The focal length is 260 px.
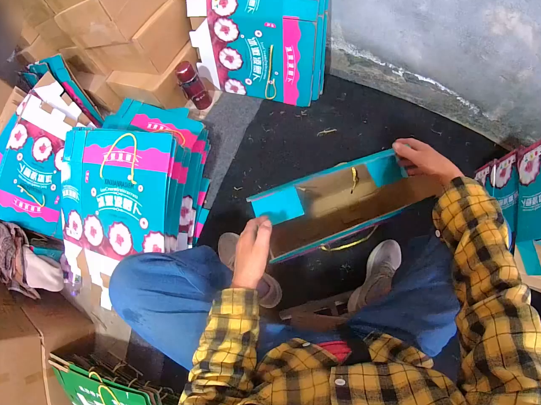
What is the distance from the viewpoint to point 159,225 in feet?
2.02

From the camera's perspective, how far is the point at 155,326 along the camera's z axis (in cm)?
34.8

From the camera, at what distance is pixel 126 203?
2.050 ft

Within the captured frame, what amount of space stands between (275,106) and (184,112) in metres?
0.33

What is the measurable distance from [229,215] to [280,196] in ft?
1.08

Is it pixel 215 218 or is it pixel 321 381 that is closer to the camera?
pixel 321 381

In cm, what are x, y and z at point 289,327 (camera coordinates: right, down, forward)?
(3.0, 23.3, 44.6)

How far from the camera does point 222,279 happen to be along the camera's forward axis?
0.52m

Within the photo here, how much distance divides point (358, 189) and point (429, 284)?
41.4cm

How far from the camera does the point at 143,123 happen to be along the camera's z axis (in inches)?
34.20

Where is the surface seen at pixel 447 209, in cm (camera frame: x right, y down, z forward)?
(26.7, 0.8, 32.9)

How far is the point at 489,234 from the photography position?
26.4cm

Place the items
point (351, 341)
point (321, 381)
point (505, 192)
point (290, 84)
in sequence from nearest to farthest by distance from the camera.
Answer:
point (321, 381)
point (351, 341)
point (505, 192)
point (290, 84)

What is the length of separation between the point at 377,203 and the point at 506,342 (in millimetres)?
611

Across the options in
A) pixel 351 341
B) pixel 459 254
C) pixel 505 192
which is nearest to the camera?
pixel 459 254

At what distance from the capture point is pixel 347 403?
0.20 metres

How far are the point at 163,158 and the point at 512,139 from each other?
47.83 inches

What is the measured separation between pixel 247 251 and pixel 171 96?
29.25 inches

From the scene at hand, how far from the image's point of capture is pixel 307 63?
72.1cm

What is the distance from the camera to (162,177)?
1.964ft

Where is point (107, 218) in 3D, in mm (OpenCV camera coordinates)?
(-477, 39, 644)

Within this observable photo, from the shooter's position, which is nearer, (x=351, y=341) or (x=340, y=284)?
(x=351, y=341)

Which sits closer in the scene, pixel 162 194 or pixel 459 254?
pixel 459 254
